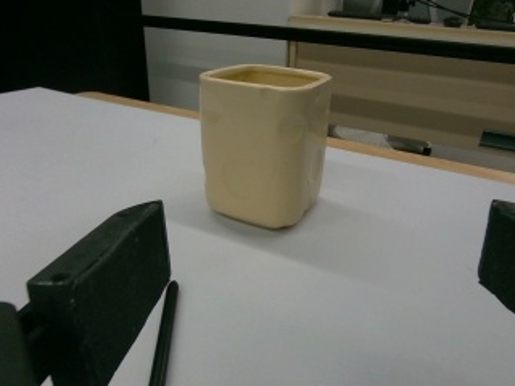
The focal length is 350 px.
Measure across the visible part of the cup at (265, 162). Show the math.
True span ≈ 13.4 cm
Opposite edges: (265, 66), (265, 227)
Span in pixels = 227 - 66 = 161 px
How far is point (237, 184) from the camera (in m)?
0.25
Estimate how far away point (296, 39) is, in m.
1.13
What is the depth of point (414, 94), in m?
1.35
